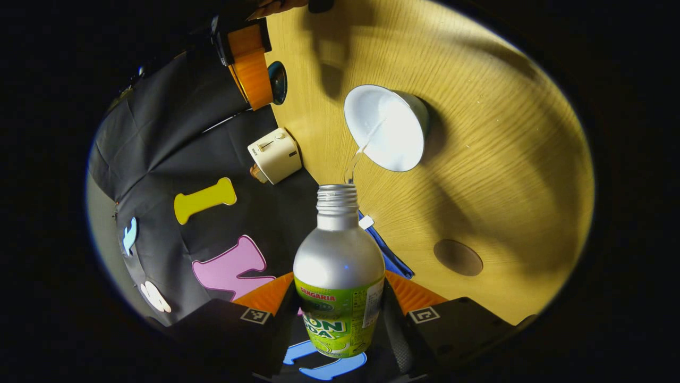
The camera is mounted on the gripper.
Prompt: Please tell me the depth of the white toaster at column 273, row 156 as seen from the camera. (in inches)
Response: 19.2

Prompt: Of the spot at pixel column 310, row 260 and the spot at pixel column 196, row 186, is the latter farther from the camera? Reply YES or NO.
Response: YES

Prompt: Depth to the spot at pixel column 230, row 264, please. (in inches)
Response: 15.0

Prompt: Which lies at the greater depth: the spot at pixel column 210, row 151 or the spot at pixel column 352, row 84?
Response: spot at pixel column 210, row 151

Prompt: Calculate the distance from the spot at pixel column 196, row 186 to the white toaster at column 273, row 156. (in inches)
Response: 13.9

